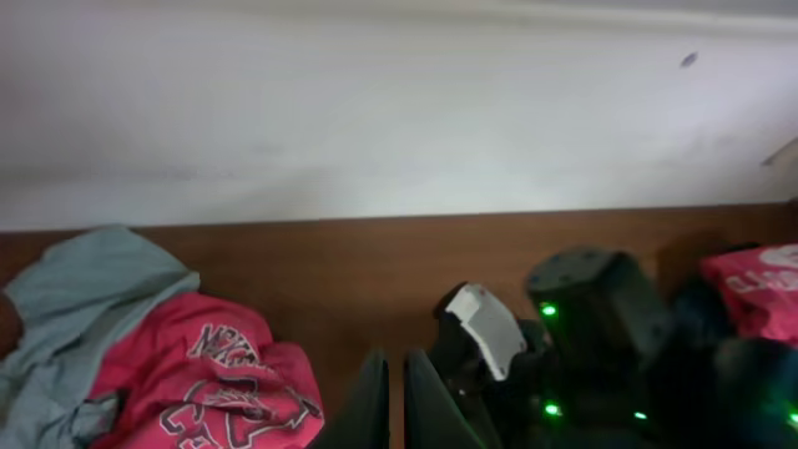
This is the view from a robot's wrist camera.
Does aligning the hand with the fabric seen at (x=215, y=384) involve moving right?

no

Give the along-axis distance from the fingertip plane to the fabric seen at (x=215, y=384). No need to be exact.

26 centimeters ahead.

